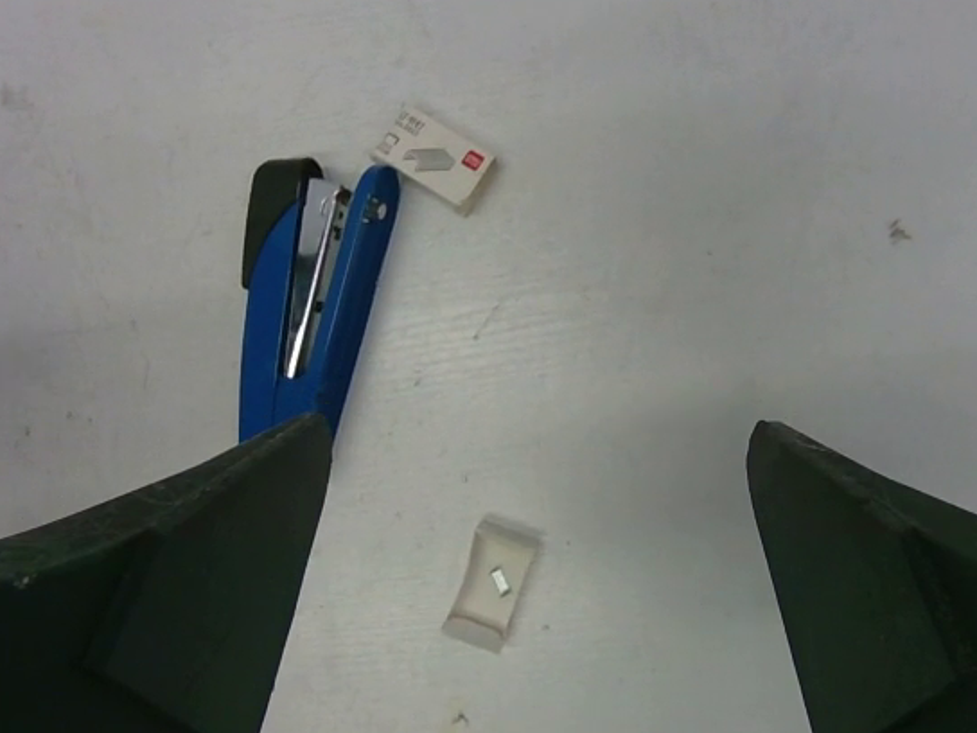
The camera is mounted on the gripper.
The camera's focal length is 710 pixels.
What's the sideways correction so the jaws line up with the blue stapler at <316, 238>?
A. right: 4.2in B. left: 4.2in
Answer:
B. left: 4.2in
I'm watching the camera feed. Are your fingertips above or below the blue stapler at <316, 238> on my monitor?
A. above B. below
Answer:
B. below
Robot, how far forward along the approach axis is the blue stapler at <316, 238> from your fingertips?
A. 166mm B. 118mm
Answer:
A. 166mm
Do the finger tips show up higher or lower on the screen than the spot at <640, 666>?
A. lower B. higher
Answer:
B. higher
